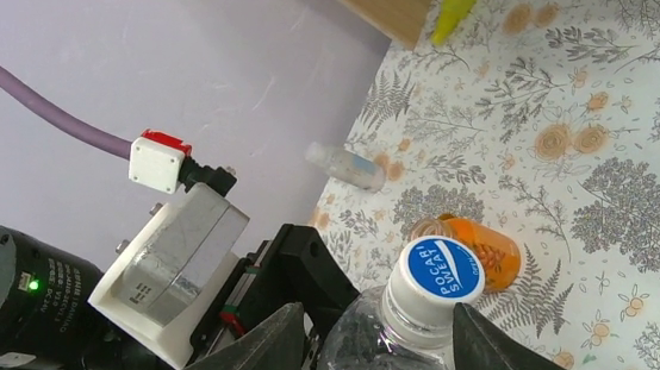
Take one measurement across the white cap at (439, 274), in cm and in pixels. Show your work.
True size ≈ 3.8 cm
Edge pixels: (394, 329), (464, 245)
Apparent size = √((464 − 394)² + (329 − 245)²) = 109 px
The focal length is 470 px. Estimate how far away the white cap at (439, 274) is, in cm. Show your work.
Depth = focal length × true size / apparent size = 470 × 3.8 / 109 = 16.4 cm
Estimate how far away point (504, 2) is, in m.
0.578
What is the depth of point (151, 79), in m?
0.627
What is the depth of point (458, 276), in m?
0.154
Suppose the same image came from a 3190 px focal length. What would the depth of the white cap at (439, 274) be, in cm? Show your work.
Depth = focal length × true size / apparent size = 3190 × 3.8 / 109 = 111.2 cm
